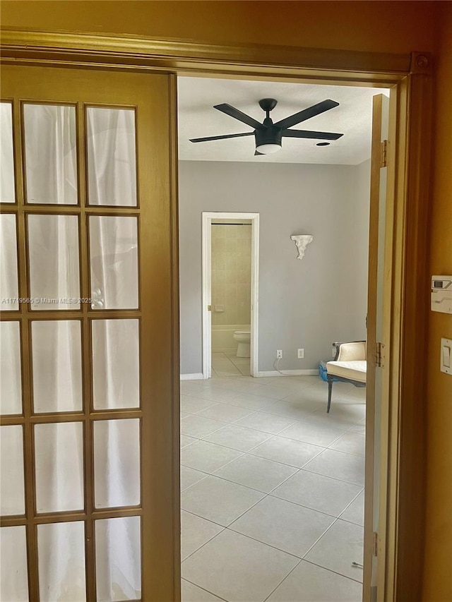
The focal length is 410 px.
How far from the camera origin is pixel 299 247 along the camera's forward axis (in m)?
5.34

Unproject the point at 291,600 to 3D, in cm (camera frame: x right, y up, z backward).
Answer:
(29, -132, -179)

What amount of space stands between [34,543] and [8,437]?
0.40 metres

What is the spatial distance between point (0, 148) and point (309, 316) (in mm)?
4592

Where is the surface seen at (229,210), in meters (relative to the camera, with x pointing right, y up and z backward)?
(0.04, 1.16, -5.20)

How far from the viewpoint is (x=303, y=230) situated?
211 inches

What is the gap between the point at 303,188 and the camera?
5320mm

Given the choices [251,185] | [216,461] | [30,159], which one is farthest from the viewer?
[251,185]

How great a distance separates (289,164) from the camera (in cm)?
525

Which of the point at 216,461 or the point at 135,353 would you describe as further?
the point at 216,461

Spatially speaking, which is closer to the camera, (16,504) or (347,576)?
(16,504)

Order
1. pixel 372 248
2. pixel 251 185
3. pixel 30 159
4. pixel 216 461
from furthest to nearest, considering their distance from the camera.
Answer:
pixel 251 185, pixel 216 461, pixel 372 248, pixel 30 159

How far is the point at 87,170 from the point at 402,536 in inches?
70.3

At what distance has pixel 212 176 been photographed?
515cm

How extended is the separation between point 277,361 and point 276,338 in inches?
12.6

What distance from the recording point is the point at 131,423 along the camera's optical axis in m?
1.48

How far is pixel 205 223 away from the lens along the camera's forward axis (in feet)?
17.1

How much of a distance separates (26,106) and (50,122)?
9 cm

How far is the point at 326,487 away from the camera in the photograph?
2707mm

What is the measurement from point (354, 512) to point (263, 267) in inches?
133

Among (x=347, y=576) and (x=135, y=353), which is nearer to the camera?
(x=135, y=353)

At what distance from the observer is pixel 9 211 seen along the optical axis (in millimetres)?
1368

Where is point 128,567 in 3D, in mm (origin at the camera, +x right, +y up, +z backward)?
(-362, -987, -1504)
